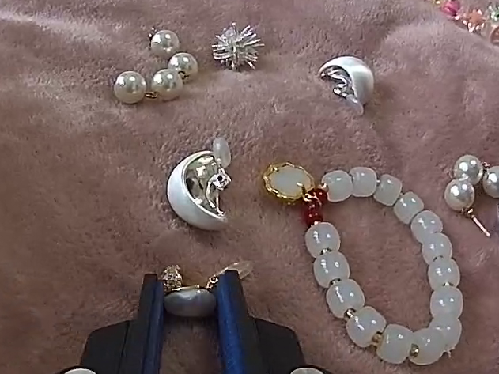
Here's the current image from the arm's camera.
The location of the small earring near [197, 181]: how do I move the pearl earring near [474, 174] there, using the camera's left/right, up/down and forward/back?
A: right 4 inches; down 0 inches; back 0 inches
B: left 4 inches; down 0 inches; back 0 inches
B

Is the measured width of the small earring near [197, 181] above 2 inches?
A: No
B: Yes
A

